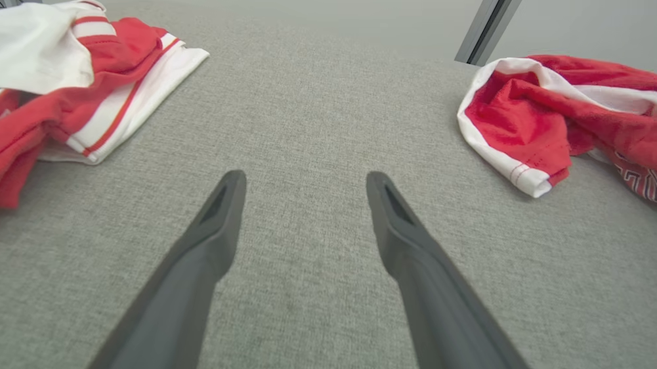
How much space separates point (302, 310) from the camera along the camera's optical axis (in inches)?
5.67

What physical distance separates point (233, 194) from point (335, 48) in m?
0.291

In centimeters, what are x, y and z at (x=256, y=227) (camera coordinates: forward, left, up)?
(16.6, 3.6, -2.2)

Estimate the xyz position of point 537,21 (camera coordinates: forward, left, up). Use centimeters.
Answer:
(64.0, -42.7, 33.3)

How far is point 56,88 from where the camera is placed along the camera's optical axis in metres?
0.158

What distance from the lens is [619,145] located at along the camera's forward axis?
236mm

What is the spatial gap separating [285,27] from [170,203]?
0.279 m

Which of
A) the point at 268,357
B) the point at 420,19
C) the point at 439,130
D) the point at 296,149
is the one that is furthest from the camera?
the point at 420,19

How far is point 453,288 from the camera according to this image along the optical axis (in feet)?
0.223

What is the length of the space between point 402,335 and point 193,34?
0.313 metres

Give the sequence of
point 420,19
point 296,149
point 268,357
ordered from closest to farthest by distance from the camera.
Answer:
point 268,357, point 296,149, point 420,19

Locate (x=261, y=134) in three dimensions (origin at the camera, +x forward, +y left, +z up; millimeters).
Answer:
(212, 44, 33)

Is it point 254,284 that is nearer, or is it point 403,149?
point 254,284

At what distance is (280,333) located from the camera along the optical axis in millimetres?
137

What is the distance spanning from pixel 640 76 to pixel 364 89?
215mm

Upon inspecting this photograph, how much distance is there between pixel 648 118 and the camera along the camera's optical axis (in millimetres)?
223

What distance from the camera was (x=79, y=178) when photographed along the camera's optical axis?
0.544 feet

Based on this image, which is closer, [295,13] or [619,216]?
[619,216]

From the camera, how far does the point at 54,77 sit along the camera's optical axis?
160 millimetres

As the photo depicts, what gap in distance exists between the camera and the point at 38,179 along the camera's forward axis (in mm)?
161

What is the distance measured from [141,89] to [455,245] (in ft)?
0.736

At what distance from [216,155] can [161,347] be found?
5.77 inches

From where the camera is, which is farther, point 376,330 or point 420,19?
point 420,19
